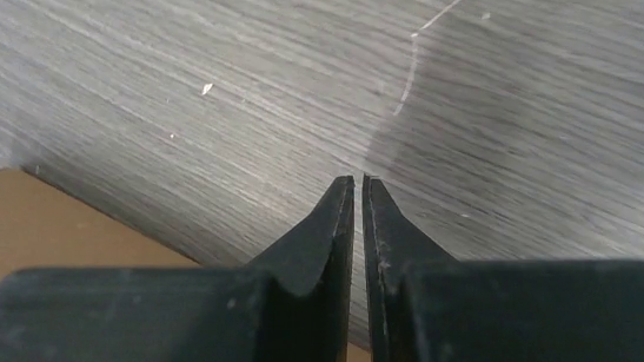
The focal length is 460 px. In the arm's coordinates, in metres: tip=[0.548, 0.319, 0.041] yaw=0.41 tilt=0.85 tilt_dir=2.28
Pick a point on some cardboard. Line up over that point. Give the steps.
Cardboard: at (41, 228)
Going straight down, the gripper lands at: (373, 172)
Error right in the picture ≈ -0.139 m
Error up in the picture ≈ -0.027 m
Picture right, in the arm's axes = (cos(yaw), sin(yaw)) = (cos(0.41), sin(0.41)) = (0.917, 0.399)
Picture up, in the arm's axes = (-sin(yaw), cos(yaw)) = (-0.399, 0.917)
Move = error right * picture right + error up * picture up = -0.139 * (0.917, 0.399) + (-0.027) * (-0.399, 0.917) = (-0.117, -0.080) m
Goal = tip + move = (0.548, 0.319) + (-0.117, -0.080) = (0.431, 0.239) m
Distance to move = sqrt((-0.117)^2 + (-0.080)^2) = 0.142 m
Lined up before moving (within 0.02 m)? 0.142 >= 0.02, so no
